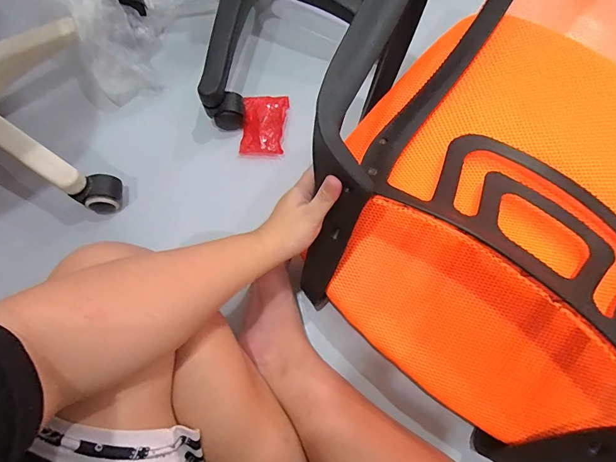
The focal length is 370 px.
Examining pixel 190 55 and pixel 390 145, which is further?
pixel 190 55

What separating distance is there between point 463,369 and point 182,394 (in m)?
0.300

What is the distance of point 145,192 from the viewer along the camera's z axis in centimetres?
59.6

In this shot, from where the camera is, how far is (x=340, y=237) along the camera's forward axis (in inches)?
16.00

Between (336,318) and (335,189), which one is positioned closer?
(335,189)

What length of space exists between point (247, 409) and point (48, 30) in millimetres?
645

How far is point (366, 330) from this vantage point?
466 millimetres

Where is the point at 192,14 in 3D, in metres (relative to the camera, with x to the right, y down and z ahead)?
(-0.216, -0.405, 0.695)

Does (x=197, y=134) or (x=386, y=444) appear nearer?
(x=386, y=444)

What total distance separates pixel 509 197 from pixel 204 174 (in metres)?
0.471

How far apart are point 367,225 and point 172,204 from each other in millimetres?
386

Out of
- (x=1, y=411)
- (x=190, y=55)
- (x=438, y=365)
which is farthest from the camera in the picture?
(x=190, y=55)

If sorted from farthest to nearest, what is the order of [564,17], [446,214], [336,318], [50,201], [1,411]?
[564,17] > [50,201] > [336,318] > [446,214] > [1,411]

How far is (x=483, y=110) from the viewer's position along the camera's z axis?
1.802ft

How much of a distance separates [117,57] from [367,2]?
45.8 cm

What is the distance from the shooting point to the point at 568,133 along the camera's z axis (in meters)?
0.541

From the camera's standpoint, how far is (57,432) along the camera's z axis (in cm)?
28.7

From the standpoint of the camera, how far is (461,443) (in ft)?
1.578

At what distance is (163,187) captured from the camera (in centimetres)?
61.2

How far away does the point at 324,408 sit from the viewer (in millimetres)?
414

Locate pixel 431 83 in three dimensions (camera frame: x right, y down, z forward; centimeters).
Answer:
(16.1, -19.2, 49.1)

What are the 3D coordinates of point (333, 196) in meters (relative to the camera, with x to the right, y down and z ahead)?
(0.024, -0.033, 0.357)

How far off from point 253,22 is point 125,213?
16.02 inches
